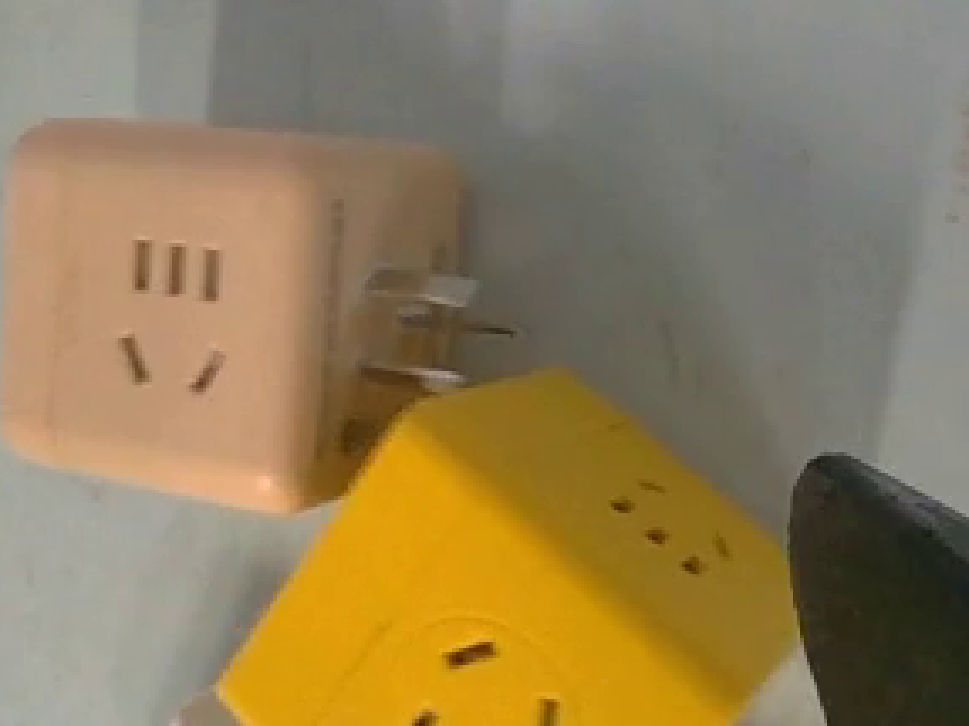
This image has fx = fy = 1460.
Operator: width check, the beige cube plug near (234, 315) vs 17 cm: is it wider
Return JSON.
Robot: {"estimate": false}
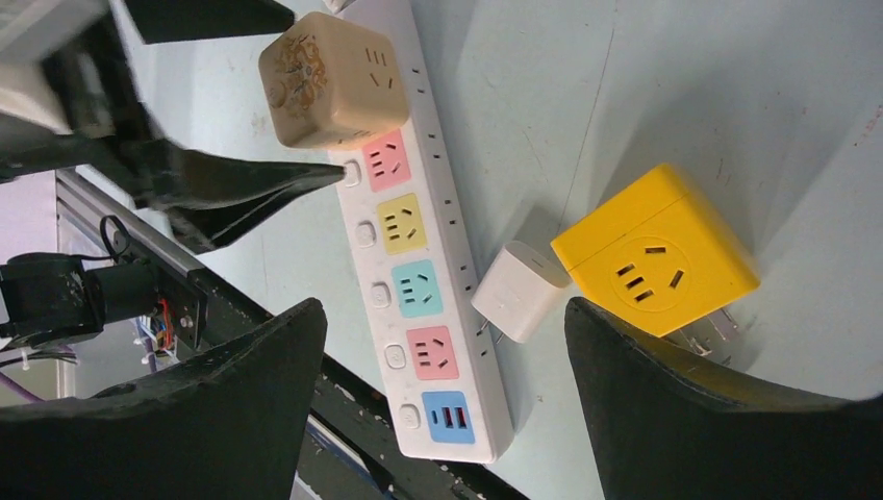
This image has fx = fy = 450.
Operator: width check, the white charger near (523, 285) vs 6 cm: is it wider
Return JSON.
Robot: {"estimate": false}
